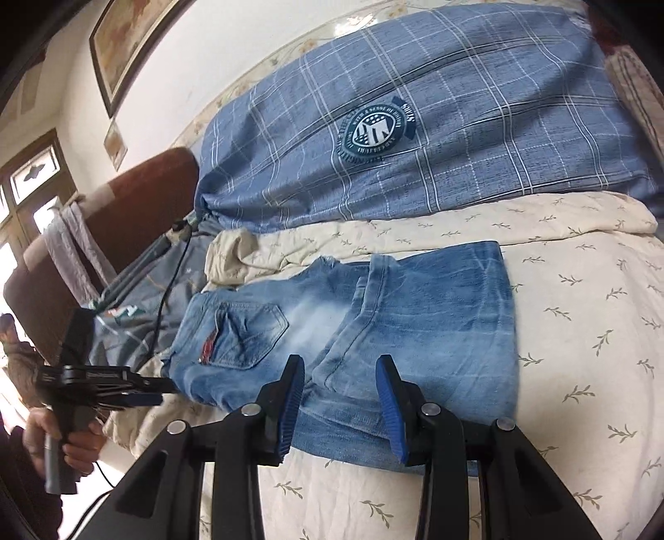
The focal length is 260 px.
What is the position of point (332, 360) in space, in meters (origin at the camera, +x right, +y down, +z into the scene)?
(-0.003, 0.056, 0.206)

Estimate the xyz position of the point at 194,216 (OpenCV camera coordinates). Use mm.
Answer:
(-429, -229, 659)

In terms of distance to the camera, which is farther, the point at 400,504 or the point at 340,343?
the point at 340,343

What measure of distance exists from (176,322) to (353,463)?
427 millimetres

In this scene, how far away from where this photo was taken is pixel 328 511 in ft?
0.424

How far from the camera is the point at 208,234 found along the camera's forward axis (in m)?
0.601

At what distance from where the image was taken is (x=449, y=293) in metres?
0.201

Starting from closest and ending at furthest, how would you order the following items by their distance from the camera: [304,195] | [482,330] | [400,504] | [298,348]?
[400,504], [482,330], [298,348], [304,195]

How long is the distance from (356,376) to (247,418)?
0.435ft

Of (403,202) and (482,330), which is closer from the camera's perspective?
(482,330)

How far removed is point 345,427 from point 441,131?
0.428 meters

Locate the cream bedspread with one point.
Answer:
(581, 332)

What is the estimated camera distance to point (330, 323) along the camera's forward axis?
27.3 cm

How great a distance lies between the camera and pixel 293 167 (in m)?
0.472

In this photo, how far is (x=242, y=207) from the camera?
1.719ft

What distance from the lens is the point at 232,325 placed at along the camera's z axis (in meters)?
0.307

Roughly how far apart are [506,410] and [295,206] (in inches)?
19.45

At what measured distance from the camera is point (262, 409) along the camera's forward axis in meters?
0.077

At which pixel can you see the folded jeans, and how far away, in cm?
[374,328], 22.9 cm
